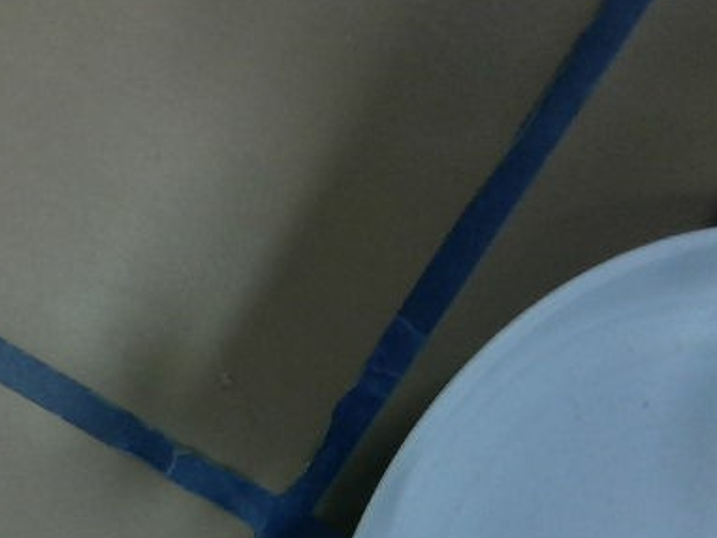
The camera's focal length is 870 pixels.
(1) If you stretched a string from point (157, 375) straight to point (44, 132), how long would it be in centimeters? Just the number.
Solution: 6.1
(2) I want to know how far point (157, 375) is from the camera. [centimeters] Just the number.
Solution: 20.5
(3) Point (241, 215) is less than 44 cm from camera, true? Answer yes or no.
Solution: yes
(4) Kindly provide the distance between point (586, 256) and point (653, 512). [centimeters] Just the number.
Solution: 6.2
